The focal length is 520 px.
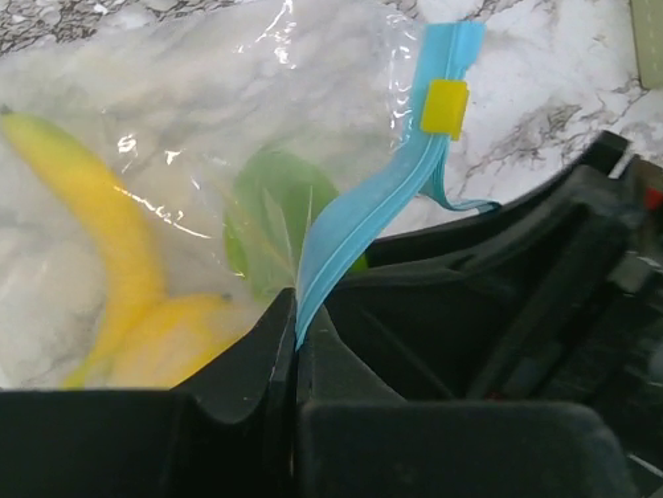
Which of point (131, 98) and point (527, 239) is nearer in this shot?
point (527, 239)

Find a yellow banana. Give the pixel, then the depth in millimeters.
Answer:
(106, 228), 317 millimeters

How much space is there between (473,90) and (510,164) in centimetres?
6.9

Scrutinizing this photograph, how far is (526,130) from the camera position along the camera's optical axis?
1.450ft

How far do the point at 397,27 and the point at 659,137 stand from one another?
11.31 inches

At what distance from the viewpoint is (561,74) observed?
45.4cm

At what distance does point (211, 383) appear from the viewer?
8.2 centimetres

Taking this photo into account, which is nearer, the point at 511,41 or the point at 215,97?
the point at 215,97

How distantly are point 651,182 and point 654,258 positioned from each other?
3.4 centimetres

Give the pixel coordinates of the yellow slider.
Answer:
(443, 107)

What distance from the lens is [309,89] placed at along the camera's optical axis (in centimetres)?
37.6

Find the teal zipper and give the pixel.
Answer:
(371, 205)

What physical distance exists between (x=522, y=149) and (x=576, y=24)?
12.8cm

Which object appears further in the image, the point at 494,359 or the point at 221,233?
the point at 221,233

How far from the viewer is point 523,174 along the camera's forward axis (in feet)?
1.448

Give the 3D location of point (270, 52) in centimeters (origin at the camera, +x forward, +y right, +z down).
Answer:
(36.6, -4.3, -14.0)

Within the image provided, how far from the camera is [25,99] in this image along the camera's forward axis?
1.042 feet

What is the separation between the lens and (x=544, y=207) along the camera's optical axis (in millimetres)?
138

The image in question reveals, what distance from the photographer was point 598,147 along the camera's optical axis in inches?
6.56

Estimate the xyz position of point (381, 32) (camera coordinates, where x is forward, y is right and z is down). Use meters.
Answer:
(0.387, 0.038, -0.162)
